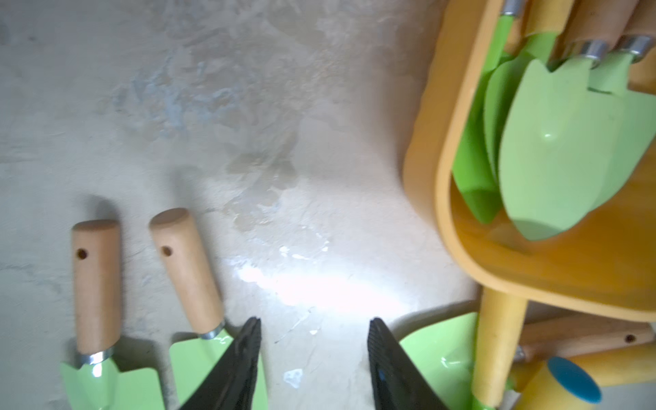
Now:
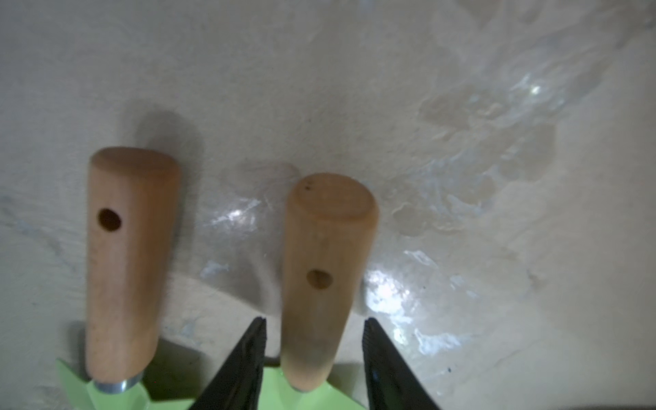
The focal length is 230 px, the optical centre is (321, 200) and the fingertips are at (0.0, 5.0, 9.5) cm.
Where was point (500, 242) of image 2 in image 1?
[295, 222]
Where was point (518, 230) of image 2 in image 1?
[301, 213]
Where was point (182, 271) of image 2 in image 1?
[131, 285]
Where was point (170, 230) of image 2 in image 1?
[115, 256]
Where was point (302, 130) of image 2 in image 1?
[175, 191]
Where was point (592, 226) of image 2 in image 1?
[337, 201]
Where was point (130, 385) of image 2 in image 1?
[103, 359]
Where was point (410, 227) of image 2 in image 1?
[245, 226]
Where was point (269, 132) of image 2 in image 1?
[160, 196]
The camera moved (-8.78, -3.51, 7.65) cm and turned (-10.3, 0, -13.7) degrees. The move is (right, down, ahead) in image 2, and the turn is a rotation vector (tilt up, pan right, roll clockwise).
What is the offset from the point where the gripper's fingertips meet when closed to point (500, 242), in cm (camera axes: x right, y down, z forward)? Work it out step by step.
Match in image 1: (295, 222)
Lens distortion: small
Without the rotation = (295, 222) rotated by (10.3, 0, 13.7) degrees = (295, 174)
Shift in x = 295 - 500 = -205 px
Pixels from centre = 295 - 321 = -26 px
Depth = (focal length * move right - pixels from centre * move ahead) / shift = (230 * (-8.78) - (-26) * 7.65) / (-205) = (-2019.4 - (-198.9)) / (-205) = -1820.5 / (-205) = 8.9 cm
Right of the camera = (x - centre x) * depth / focal length = (500 - 321) * 8.9 / 230 = 6.9 cm
Down from the camera = (y - centre y) * depth / focal length = (242 - 200) * 8.9 / 230 = 1.6 cm
Offset = (right, down, depth) - fingertips = (6.9, 1.6, 8.9) - (0.0, 5.0, 9.5) = (6.9, -3.4, -0.6) cm
Between the fingers? no
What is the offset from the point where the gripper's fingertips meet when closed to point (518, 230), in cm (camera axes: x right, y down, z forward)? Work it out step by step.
Match in image 1: (301, 213)
Lens distortion: small
Without the rotation = (301, 213) rotated by (10.3, 0, 13.7) degrees = (303, 167)
Shift in x = 303 - 518 = -215 px
Pixels from centre = 303 - 321 = -18 px
Depth = (focal length * move right - pixels from centre * move ahead) / shift = (230 * (-8.78) - (-18) * 7.65) / (-215) = (-2019.4 - (-137.7)) / (-215) = -1881.7 / (-215) = 8.8 cm
Right of the camera = (x - centre x) * depth / focal length = (518 - 321) * 8.8 / 230 = 7.5 cm
Down from the camera = (y - centre y) * depth / focal length = (230 - 200) * 8.8 / 230 = 1.1 cm
Offset = (right, down, depth) - fingertips = (7.5, 1.1, 8.8) - (0.0, 5.0, 9.5) = (7.5, -3.9, -0.7) cm
Between the fingers? no
